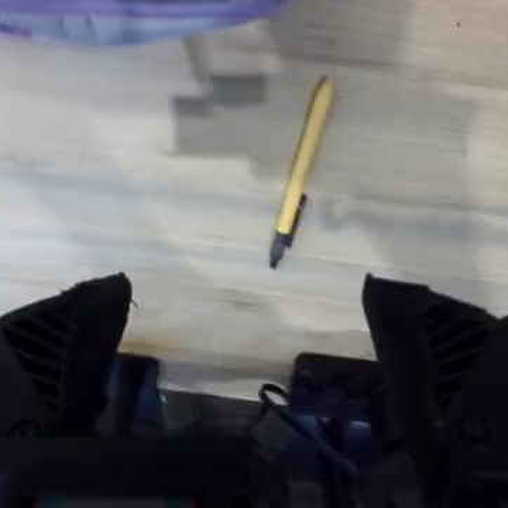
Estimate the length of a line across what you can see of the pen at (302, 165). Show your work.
Physical size: about 14.9 cm
Edge pixels: (275, 268), (326, 77)
Apparent size = sqrt((326 - 275)^2 + (268 - 77)^2) = 198 px
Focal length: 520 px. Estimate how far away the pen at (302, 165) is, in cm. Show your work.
Depth = focal length * physical size / apparent size = 520 * 14.9 / 198 = 39.1 cm
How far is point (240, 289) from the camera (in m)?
0.429
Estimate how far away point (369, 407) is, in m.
0.460
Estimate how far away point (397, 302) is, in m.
0.136
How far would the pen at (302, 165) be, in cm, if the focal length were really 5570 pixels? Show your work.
Depth = focal length * physical size / apparent size = 5570 * 14.9 / 198 = 419.2 cm
